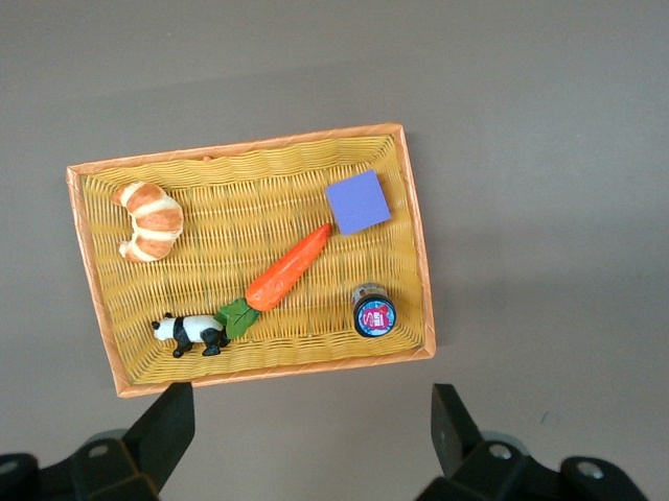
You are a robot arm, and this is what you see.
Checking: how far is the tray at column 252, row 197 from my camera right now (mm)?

I'd say 526mm.

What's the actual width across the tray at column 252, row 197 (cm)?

That'd be about 27.7cm.

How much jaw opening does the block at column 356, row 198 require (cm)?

Roughly 6.0cm.

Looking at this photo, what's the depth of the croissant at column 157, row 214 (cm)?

47.9cm from the camera.

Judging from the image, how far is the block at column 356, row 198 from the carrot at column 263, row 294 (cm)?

The distance is about 16.2cm.

